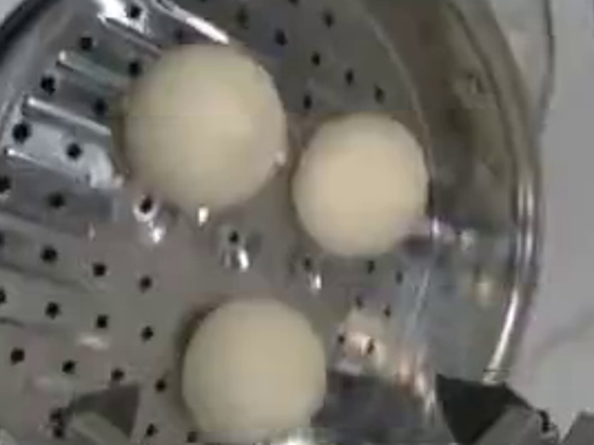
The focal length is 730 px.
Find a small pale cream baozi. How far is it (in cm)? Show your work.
Pixel: (205, 118)
Edge pixels: (205, 45), (205, 207)
Apparent span = 207 - 45 = 162 px
True span ~ 7.0 cm
Depth = focal length * true span / apparent span = 730 * 7.0 / 162 = 31.5 cm
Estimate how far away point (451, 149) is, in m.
0.414
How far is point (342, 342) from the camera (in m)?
0.415
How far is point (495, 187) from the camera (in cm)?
39.2
